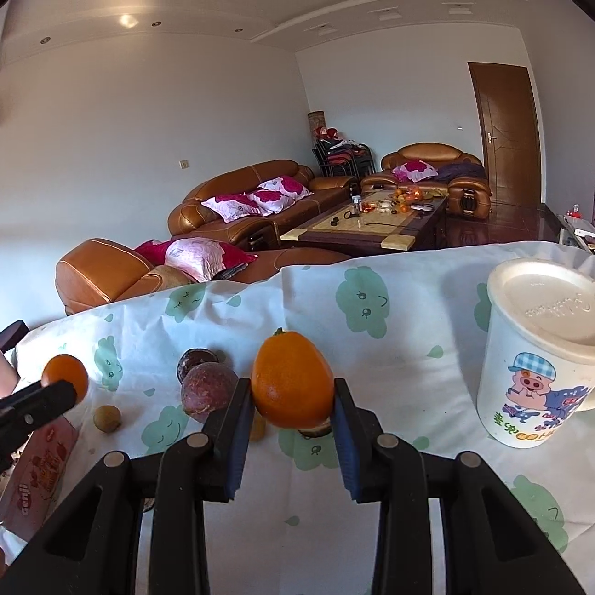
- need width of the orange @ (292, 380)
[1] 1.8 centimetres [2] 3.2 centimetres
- 2
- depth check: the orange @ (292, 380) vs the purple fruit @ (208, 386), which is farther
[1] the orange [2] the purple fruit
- 2
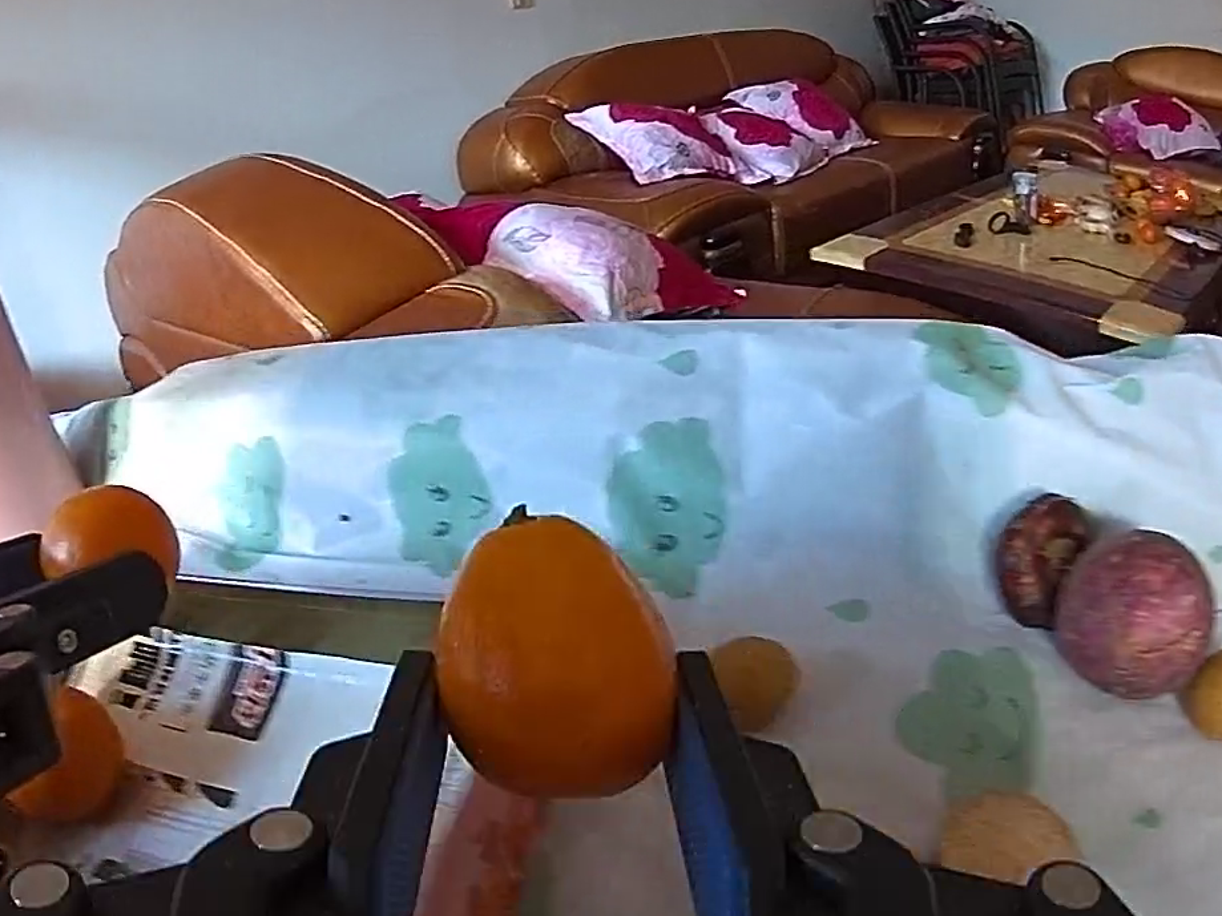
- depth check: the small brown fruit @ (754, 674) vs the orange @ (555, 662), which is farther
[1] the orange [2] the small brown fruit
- 2
